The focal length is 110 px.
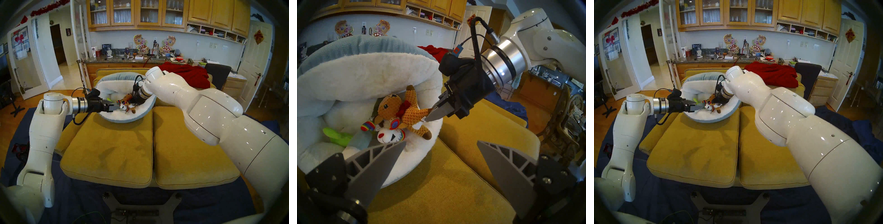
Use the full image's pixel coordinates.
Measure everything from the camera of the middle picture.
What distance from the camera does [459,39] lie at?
253.1cm

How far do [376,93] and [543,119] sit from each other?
370.2 cm

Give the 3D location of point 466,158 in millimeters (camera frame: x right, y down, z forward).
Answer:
(109, 199, 459)

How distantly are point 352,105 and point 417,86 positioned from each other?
23.3 cm

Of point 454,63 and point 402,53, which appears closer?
point 454,63

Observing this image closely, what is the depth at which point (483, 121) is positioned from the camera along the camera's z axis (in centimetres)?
65.5

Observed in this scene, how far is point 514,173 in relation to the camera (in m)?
0.060

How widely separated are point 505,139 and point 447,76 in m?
0.522

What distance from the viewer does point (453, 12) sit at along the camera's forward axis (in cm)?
180.2

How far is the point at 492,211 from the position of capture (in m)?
0.267

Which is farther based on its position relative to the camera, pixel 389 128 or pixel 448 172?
pixel 448 172

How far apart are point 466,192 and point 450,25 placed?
261.3 centimetres

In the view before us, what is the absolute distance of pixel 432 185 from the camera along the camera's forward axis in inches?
12.28

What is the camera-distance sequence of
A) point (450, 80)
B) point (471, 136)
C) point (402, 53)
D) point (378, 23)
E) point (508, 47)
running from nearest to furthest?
point (508, 47), point (450, 80), point (402, 53), point (471, 136), point (378, 23)

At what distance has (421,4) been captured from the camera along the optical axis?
1366 millimetres

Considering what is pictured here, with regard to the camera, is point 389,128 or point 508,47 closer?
point 508,47

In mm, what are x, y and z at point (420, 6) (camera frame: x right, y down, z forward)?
(-318, -1586, 1370)

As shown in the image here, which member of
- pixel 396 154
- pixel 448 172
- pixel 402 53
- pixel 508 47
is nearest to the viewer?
pixel 396 154

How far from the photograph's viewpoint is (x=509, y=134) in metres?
0.598

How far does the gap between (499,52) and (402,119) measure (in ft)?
0.817

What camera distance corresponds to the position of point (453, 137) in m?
0.518

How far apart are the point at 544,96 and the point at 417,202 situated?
4.533m

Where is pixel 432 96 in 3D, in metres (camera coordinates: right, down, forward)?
(-0.032, -0.056, 0.400)
